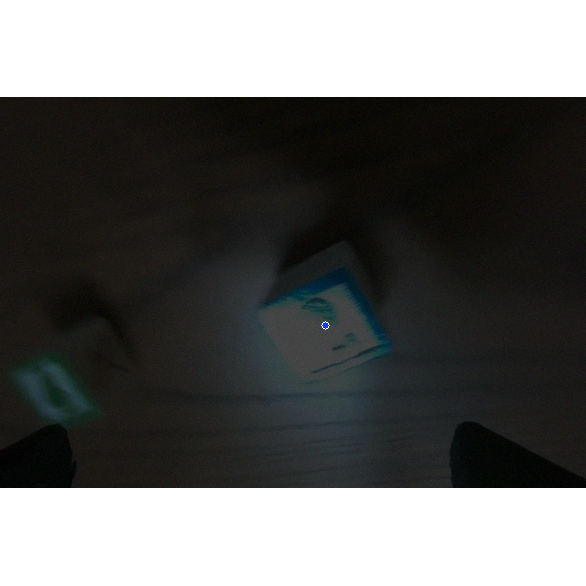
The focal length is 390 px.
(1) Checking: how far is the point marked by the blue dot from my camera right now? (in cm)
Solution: Approx. 11.2 cm
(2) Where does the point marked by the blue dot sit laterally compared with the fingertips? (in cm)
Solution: 2.0 cm to the right
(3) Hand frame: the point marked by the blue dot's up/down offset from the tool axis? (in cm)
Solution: 2.1 cm up
